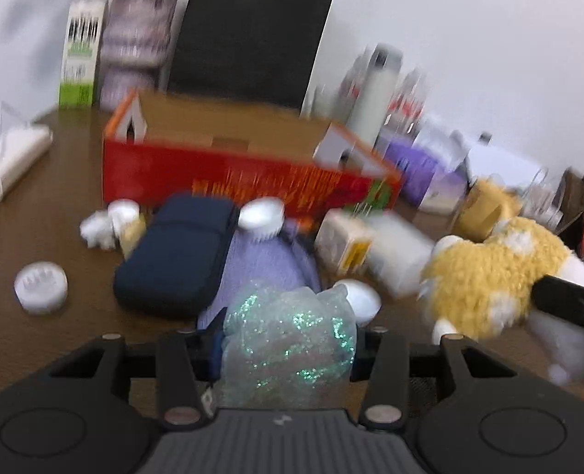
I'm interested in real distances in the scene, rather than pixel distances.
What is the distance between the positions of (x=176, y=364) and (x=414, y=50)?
2.691 feet

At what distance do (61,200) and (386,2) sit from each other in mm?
721

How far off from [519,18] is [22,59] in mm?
1252

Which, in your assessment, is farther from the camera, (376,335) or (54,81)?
(54,81)

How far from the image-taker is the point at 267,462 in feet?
0.156

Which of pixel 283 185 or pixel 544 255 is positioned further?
pixel 283 185

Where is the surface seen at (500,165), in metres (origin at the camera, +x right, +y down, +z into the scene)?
(0.554, -0.187, 0.776)

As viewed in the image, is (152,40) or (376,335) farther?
(152,40)

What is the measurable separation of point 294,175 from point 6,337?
11.17 inches

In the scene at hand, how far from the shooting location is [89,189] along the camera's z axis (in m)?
0.312

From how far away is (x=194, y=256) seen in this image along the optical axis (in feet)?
0.756

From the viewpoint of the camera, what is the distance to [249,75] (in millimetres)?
561

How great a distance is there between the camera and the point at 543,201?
74.1 cm

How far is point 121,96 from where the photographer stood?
0.531m

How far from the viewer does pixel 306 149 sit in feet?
1.846

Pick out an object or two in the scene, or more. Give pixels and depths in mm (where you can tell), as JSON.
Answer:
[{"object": "crinkly glitter bag", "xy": [287, 350]}, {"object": "plush toy", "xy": [489, 277], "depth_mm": 163}]

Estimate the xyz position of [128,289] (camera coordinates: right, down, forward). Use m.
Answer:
(-0.105, 0.034, 0.201)

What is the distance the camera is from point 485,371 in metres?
0.079
